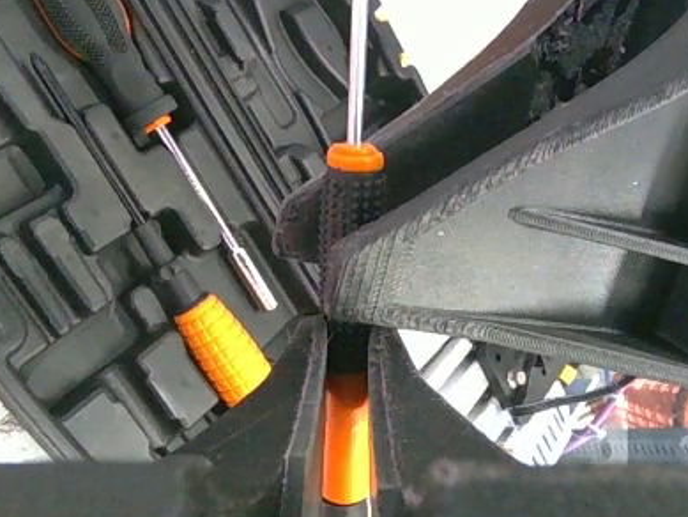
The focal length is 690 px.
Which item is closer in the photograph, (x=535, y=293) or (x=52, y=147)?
(x=535, y=293)

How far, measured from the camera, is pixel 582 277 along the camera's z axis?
131 millimetres

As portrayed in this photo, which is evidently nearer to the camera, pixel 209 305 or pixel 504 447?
pixel 209 305

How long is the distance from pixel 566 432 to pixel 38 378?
398 mm

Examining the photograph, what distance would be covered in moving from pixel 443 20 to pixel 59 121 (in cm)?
33.6

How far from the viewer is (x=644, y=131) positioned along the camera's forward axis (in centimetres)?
12.2

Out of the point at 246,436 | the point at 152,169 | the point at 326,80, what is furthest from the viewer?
the point at 326,80

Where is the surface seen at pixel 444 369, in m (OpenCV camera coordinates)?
(0.066, 0.072, 0.448)

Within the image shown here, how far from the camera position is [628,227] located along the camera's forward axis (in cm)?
12.9

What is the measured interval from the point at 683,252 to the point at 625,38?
0.189ft

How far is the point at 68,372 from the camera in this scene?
27.7cm

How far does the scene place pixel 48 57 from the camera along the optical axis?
11.35 inches

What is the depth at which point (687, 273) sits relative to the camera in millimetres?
137

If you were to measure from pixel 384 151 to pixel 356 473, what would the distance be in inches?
2.49

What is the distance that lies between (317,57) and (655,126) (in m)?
0.298

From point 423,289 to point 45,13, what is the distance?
24.5 centimetres

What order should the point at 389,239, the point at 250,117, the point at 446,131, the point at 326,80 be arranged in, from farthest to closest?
the point at 326,80 > the point at 250,117 > the point at 446,131 > the point at 389,239

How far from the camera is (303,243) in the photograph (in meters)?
0.140

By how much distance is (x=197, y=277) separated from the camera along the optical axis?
0.318 meters

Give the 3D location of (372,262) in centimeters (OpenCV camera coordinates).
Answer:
(0.5, 0.1, 11.4)

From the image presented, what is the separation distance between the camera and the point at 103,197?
286mm

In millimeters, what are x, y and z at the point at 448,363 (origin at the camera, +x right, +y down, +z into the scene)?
(69, 69, 452)

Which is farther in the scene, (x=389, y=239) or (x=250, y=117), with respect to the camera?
(x=250, y=117)
